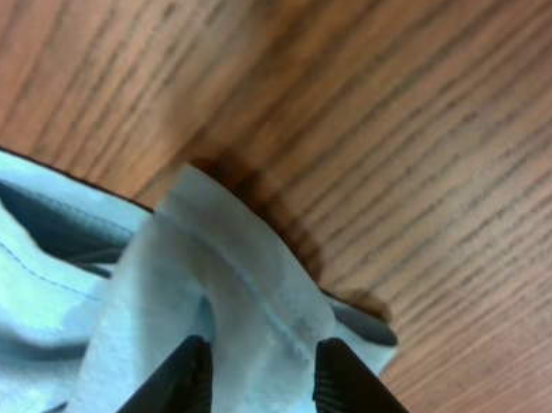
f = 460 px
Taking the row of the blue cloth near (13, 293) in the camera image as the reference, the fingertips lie below it.
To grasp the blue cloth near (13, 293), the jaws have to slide left.
